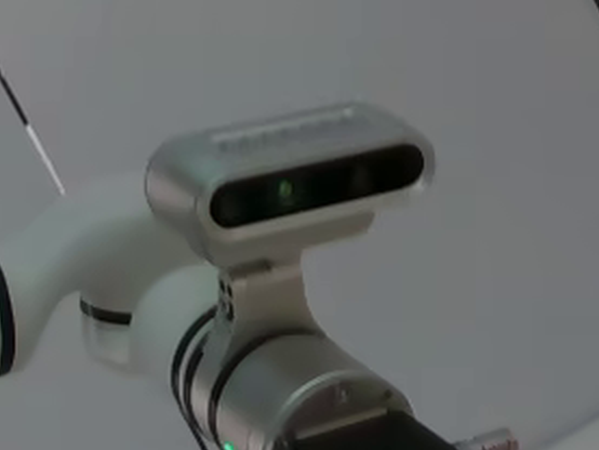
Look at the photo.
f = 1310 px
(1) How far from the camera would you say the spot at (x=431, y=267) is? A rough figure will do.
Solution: 0.94 metres
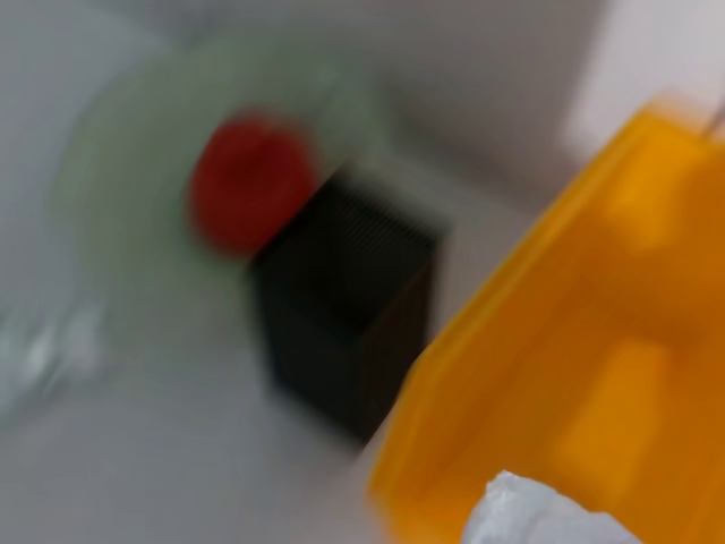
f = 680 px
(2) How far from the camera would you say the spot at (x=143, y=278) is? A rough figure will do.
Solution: 0.45 metres
